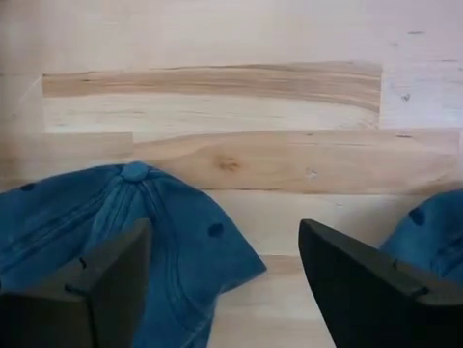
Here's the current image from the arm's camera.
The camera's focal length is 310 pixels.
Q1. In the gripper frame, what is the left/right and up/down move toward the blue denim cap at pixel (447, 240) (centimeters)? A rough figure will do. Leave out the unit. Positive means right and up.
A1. (14, -4)

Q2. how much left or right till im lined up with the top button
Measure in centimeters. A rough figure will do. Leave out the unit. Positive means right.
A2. -5

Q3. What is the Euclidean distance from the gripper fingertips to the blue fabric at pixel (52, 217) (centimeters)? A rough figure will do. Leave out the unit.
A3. 15

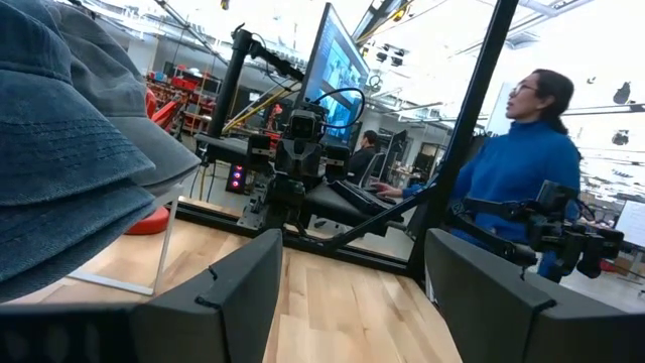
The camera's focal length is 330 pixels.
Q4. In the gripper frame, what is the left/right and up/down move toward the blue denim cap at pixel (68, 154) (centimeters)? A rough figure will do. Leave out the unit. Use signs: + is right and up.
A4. (-15, 1)

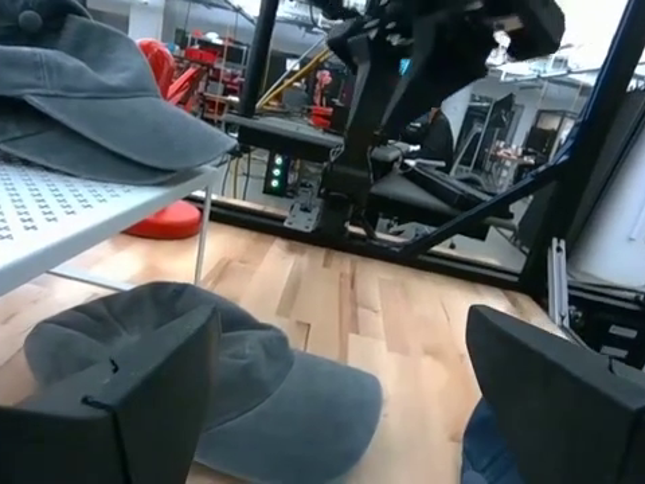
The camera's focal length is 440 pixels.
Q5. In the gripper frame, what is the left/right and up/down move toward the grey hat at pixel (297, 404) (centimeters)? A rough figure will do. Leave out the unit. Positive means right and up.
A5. (-2, -16)

